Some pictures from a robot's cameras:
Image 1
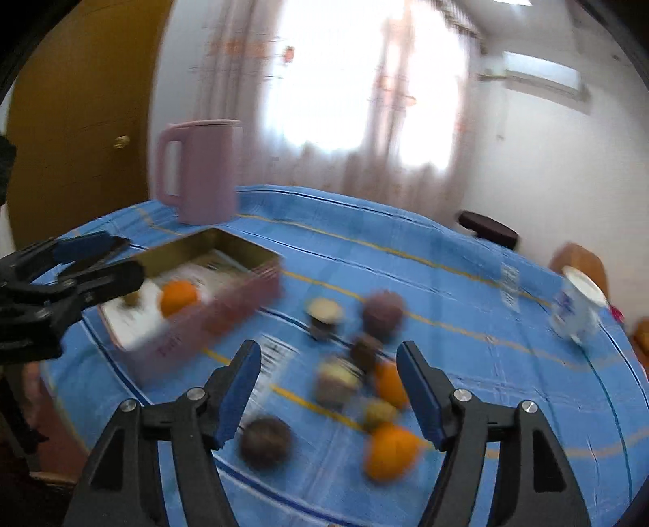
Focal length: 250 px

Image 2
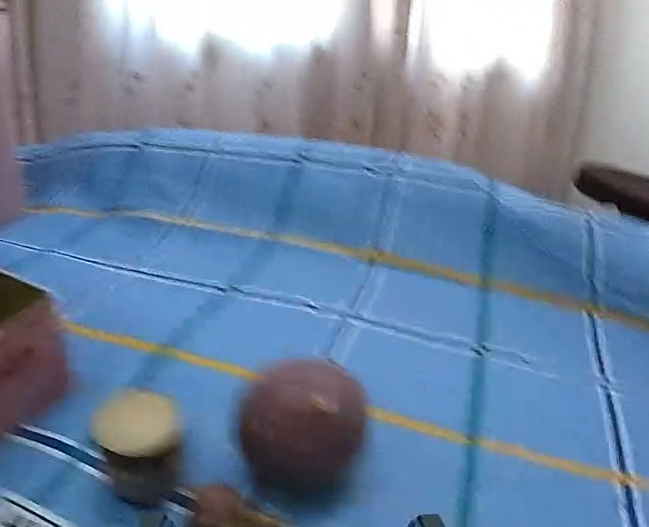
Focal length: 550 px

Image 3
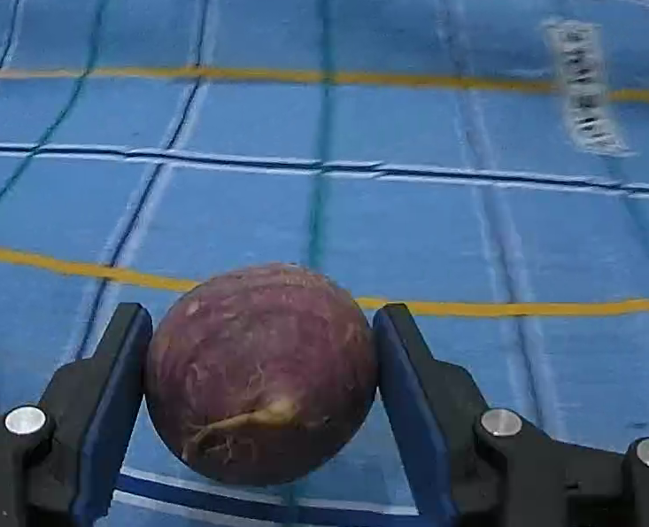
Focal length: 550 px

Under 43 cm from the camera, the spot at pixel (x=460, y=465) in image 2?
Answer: yep
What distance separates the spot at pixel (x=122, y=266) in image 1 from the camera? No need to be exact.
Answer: 10 cm or so.
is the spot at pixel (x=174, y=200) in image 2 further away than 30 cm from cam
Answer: yep
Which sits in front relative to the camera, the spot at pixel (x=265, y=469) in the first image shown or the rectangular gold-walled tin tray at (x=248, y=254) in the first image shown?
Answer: The spot at pixel (x=265, y=469) in the first image shown is nearer.
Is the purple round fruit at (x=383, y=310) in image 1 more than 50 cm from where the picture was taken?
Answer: nope
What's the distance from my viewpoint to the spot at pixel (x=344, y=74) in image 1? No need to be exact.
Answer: Around 101 cm.
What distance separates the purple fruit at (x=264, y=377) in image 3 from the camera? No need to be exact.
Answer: The camera is 9 cm from the purple fruit at (x=264, y=377) in image 3.
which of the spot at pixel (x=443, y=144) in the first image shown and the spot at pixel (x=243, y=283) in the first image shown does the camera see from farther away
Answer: Farther: the spot at pixel (x=443, y=144) in the first image shown
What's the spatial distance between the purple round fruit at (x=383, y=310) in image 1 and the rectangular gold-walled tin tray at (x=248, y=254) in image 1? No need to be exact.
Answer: Around 19 cm.
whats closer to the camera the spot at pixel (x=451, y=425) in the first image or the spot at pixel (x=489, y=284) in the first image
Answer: Should be the spot at pixel (x=451, y=425) in the first image.
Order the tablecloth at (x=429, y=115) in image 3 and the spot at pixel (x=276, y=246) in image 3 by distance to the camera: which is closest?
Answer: Pretty sure it's the spot at pixel (x=276, y=246) in image 3.
